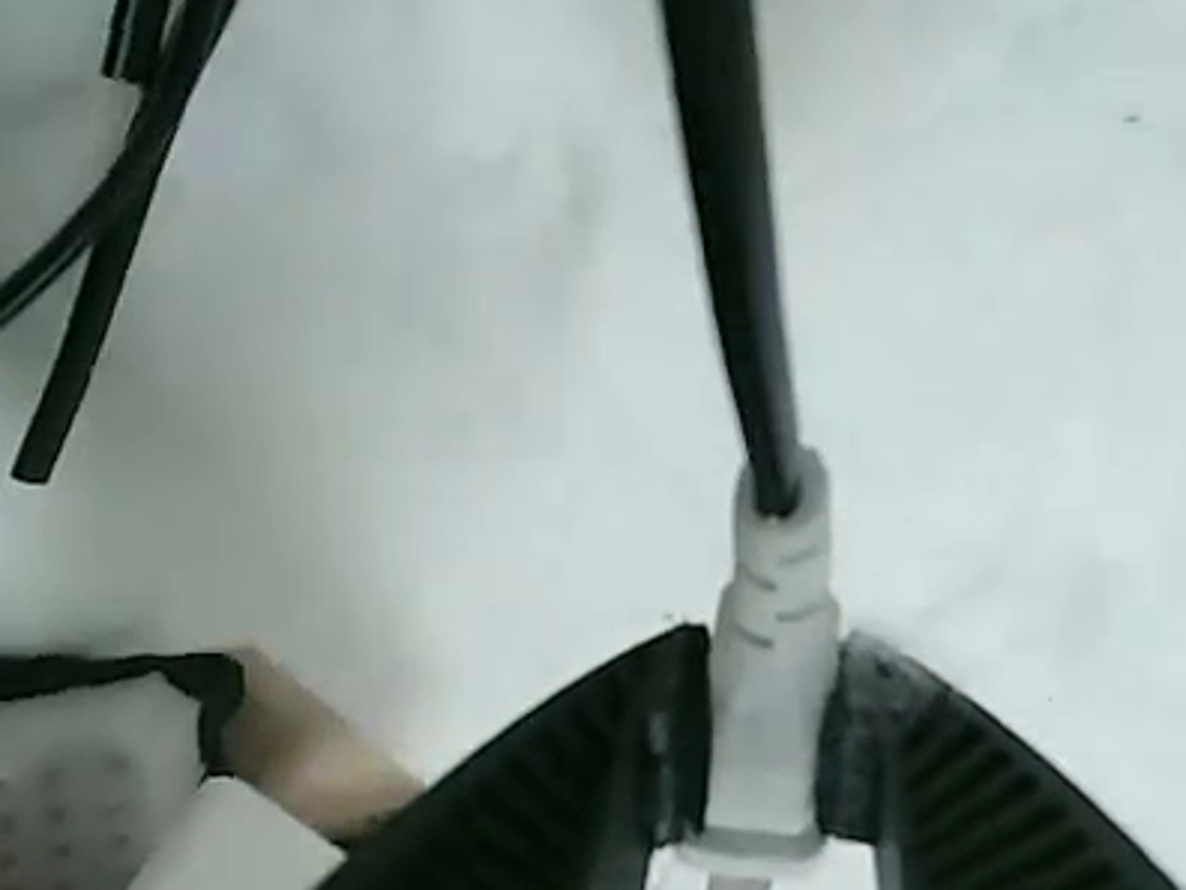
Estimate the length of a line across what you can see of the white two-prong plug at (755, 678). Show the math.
True size ≈ 1.1 cm
Edges: (712, 673), (834, 688)
Apparent size = sqrt((834 - 712)^2 + (688 - 673)^2) = 123 px
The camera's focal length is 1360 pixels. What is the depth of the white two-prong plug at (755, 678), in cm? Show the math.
Depth = focal length * true size / apparent size = 1360 * 1.1 / 123 = 12.2 cm
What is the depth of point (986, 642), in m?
0.204
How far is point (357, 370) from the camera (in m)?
0.189
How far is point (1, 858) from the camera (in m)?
0.219
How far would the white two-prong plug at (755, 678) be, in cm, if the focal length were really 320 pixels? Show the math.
Depth = focal length * true size / apparent size = 320 * 1.1 / 123 = 2.9 cm
